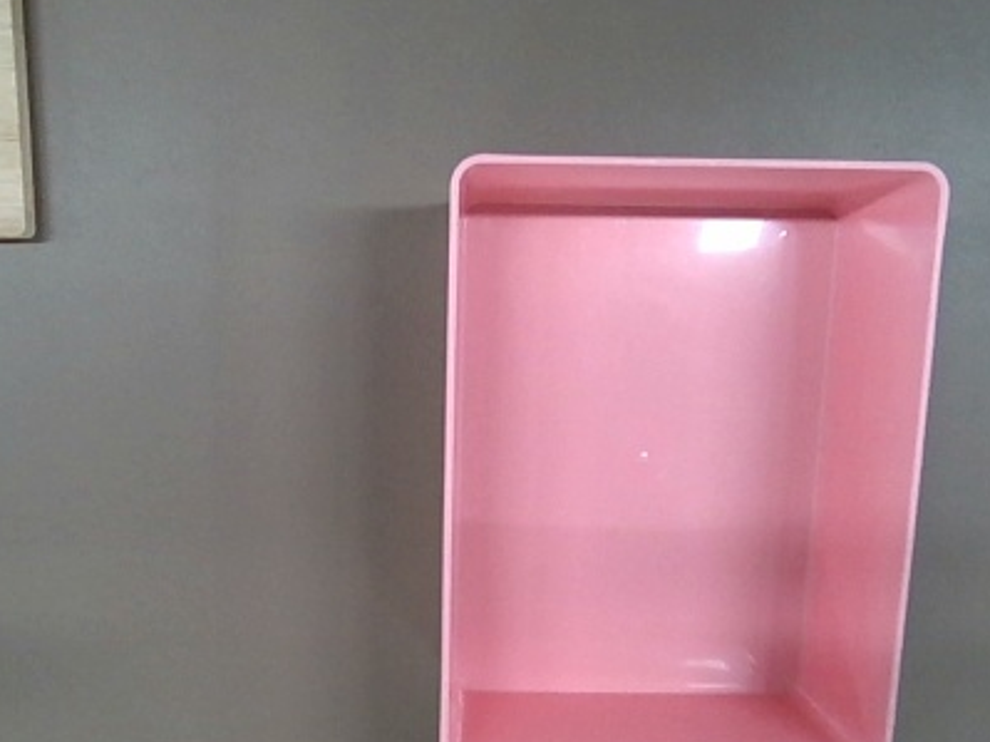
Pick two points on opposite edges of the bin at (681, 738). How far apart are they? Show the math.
True size ~ 25.8 cm
Opposite edges: (444, 466), (918, 477)
Size in the image = sqrt((918 - 444)**2 + (477 - 466)**2) = 474 px
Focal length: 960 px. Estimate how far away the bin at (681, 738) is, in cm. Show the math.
Depth = focal length * true size / size in the image = 960 * 25.8 / 474 = 52.3 cm
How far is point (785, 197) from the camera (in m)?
0.536
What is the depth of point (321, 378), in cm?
57.8
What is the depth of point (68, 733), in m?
0.614
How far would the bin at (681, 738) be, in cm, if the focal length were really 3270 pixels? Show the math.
Depth = focal length * true size / size in the image = 3270 * 25.8 / 474 = 178.0 cm
